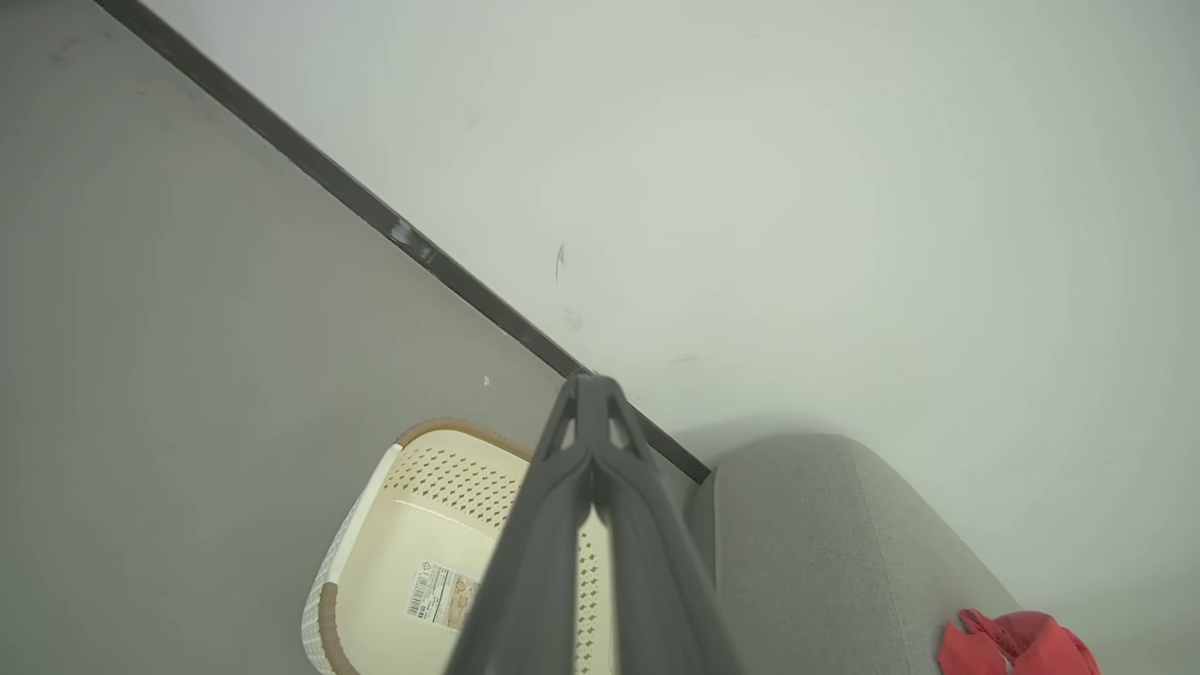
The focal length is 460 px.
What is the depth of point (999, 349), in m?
0.604
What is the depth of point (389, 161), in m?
0.633
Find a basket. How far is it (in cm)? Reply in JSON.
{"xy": [418, 532], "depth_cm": 49.6}
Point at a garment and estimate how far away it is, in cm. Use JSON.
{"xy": [1023, 640], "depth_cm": 44.4}
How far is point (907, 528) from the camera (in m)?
0.563
